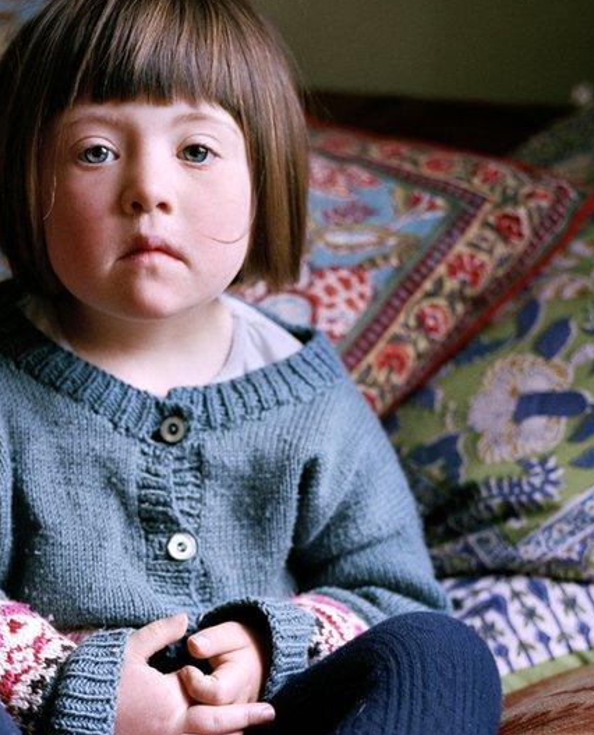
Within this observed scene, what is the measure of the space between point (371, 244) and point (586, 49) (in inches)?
28.6

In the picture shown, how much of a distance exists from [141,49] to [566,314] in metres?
0.54

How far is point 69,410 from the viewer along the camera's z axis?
106cm

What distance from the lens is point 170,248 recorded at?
101cm

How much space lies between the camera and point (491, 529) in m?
1.27

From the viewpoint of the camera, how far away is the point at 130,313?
40.9 inches

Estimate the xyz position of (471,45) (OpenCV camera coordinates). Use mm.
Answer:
(232, -429, 1976)

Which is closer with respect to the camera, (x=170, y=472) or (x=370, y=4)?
(x=170, y=472)

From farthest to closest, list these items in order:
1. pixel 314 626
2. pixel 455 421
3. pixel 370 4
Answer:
1. pixel 370 4
2. pixel 455 421
3. pixel 314 626

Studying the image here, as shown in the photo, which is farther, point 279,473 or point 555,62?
point 555,62

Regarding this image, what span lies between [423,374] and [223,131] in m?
0.40

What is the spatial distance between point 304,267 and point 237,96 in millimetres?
334

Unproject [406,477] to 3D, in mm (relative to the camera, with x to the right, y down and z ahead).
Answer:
(102, 104, 1327)

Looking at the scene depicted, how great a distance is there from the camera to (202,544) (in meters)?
1.08

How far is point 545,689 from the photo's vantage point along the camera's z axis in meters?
1.14

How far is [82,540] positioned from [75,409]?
0.33 feet

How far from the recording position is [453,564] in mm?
1273

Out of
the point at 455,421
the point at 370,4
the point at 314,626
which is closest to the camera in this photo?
the point at 314,626

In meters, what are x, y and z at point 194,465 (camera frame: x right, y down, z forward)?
(-0.08, 0.07, 1.07)

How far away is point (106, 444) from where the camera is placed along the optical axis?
1.06m

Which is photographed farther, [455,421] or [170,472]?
[455,421]

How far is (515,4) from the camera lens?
196 cm

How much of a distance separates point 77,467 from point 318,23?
1086 millimetres
